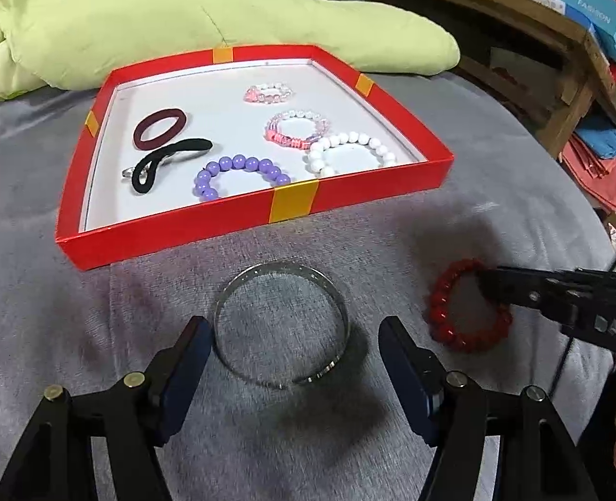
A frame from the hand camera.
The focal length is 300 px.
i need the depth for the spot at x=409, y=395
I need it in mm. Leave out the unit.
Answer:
81
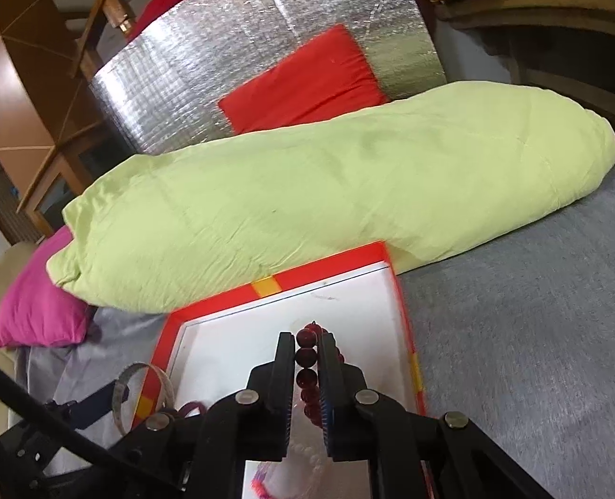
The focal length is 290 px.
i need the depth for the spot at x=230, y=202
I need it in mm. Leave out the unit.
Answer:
274
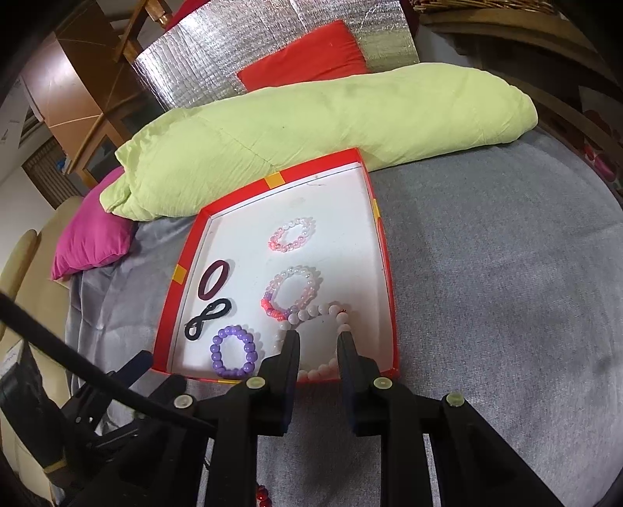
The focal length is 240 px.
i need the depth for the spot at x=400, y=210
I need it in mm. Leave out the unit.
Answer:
240
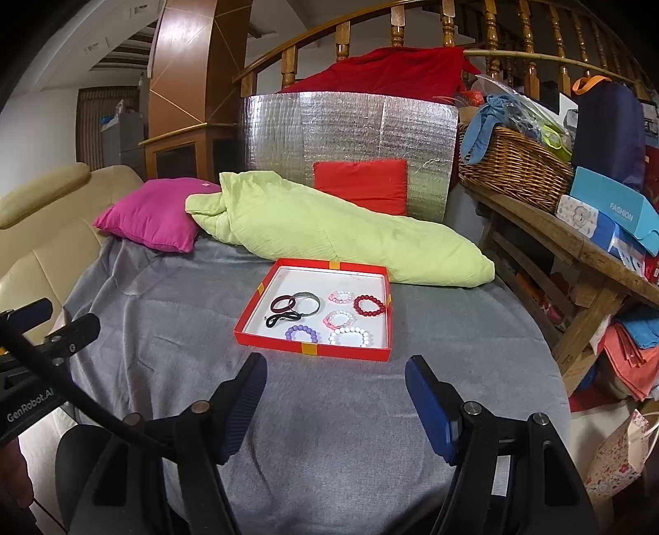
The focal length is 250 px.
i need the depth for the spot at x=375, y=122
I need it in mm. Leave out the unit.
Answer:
922
